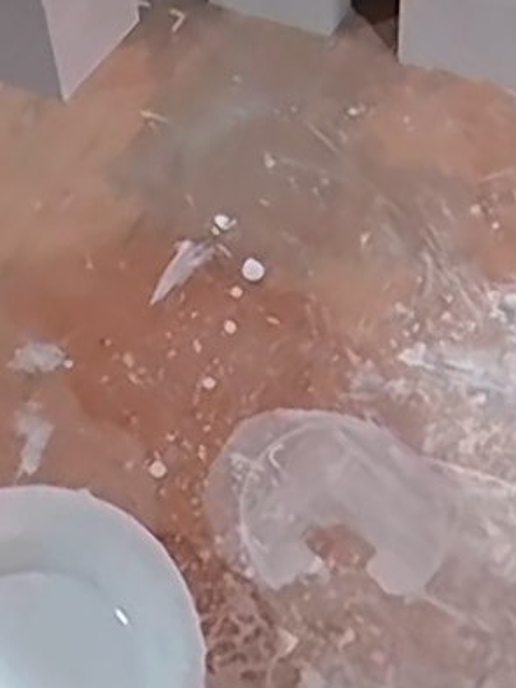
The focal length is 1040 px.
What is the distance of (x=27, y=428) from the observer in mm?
611

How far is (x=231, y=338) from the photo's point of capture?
642mm

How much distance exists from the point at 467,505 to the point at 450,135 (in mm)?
279

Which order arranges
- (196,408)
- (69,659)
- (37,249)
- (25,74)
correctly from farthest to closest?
1. (25,74)
2. (37,249)
3. (196,408)
4. (69,659)

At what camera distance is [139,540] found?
51.7 cm

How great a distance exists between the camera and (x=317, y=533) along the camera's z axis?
57.3 centimetres

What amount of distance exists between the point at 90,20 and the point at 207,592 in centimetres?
42.7

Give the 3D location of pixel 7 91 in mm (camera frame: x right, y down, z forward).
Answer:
(-192, -192, 770)

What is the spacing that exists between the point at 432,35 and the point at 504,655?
427 mm

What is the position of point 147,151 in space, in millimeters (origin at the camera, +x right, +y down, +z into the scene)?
(-80, -139, 736)

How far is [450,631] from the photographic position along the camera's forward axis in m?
0.54

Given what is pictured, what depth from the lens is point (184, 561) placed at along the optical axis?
566 mm

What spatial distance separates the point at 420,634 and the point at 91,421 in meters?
0.21

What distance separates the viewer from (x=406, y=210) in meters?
0.69

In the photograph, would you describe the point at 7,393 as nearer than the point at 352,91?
Yes

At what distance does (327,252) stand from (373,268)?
31 millimetres

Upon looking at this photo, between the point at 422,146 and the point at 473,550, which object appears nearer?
the point at 473,550

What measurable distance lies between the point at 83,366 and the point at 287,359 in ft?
0.40

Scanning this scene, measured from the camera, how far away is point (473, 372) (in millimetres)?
622

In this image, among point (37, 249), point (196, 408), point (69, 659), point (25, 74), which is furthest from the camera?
point (25, 74)

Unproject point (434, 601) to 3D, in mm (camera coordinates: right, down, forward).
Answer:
(87, 124, 550)

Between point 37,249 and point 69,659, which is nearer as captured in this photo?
point 69,659

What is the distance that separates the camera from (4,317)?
65.5 cm
